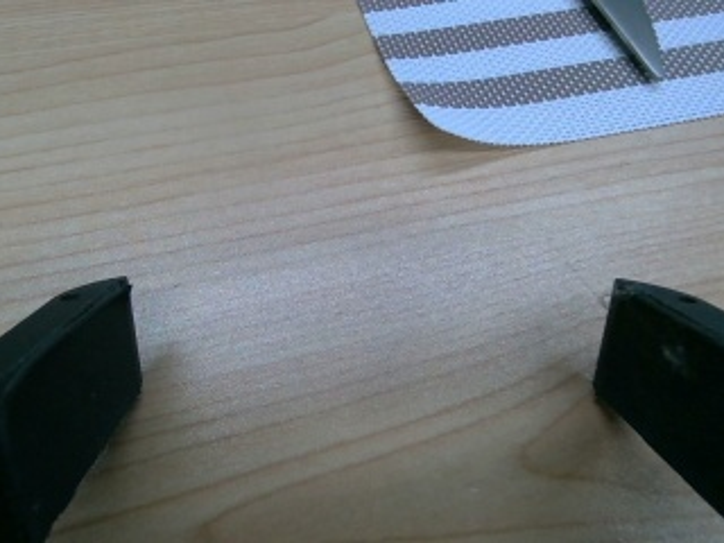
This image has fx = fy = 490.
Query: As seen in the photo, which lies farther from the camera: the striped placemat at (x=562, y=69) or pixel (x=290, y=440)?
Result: the striped placemat at (x=562, y=69)
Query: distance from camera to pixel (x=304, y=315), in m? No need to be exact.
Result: 0.11 m
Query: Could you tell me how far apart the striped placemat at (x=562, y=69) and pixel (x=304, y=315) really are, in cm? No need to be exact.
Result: 10 cm
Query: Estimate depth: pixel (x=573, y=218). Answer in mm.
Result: 122 mm
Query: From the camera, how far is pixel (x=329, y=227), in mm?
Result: 115 mm
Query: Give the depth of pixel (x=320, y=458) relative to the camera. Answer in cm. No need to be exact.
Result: 9 cm
